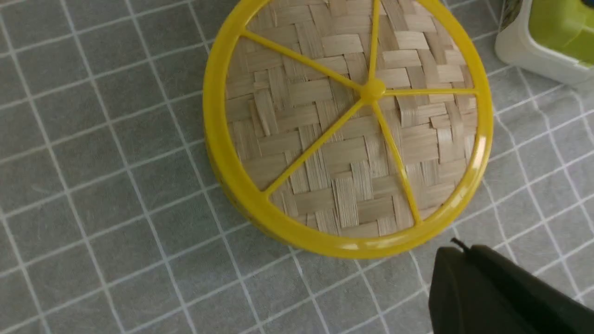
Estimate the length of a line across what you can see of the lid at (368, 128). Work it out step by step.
True span: about 21.1 cm
Opposite edges: (205, 128), (491, 128)
Span in pixels = 491 - 205 = 286 px
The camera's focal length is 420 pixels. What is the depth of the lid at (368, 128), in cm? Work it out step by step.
Distance from the camera = focal length * true span / span in pixels = 420 * 21.1 / 286 = 31.0 cm
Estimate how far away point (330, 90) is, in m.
0.29
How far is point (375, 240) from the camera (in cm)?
28.9
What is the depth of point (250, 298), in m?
0.35
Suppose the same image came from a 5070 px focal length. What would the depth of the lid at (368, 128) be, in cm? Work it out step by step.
Distance from the camera = focal length * true span / span in pixels = 5070 * 21.1 / 286 = 374.0 cm
